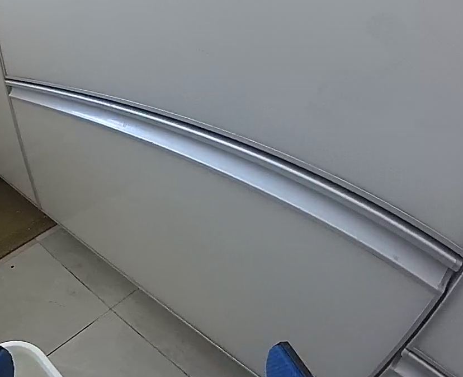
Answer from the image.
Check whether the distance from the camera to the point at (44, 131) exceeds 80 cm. no
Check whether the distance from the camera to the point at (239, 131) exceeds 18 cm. yes
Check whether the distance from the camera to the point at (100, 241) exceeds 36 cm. yes
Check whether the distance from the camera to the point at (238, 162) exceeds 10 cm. yes
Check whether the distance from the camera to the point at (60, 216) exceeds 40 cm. yes
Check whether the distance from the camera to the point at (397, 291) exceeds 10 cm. yes
